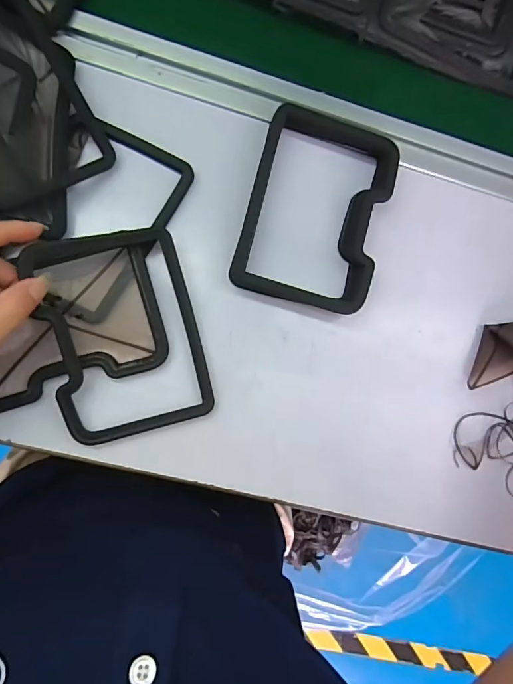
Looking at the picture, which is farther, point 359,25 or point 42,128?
point 359,25

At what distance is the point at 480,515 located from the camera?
353 millimetres

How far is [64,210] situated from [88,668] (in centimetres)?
28.4

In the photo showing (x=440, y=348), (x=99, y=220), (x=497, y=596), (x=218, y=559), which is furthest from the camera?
(x=497, y=596)

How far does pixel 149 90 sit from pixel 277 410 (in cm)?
27.7

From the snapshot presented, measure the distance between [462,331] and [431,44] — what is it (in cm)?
25.4

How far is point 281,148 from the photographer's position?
0.34 m

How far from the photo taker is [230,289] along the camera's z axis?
330 millimetres

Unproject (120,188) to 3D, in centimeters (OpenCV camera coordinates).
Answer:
(-10.7, -12.1, 32.6)

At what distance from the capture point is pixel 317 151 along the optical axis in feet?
1.15

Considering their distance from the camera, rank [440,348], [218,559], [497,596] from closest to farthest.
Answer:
1. [218,559]
2. [440,348]
3. [497,596]

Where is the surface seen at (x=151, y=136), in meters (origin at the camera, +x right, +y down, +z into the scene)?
(-0.083, -0.163, 0.328)

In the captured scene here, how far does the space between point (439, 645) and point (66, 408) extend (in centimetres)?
123.0

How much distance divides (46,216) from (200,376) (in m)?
0.16

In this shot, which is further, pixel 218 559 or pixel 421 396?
pixel 421 396

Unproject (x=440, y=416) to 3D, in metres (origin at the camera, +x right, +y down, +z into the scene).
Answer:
(0.157, 0.064, 0.353)

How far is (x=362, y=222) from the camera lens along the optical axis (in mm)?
331

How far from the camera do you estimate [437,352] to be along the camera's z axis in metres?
0.35

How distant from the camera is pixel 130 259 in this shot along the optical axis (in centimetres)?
31.5

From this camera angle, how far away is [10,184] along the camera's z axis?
29.0 centimetres

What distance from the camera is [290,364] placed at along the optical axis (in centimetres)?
33.9

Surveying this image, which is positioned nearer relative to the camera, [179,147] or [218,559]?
[218,559]

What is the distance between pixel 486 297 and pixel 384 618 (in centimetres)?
43.3
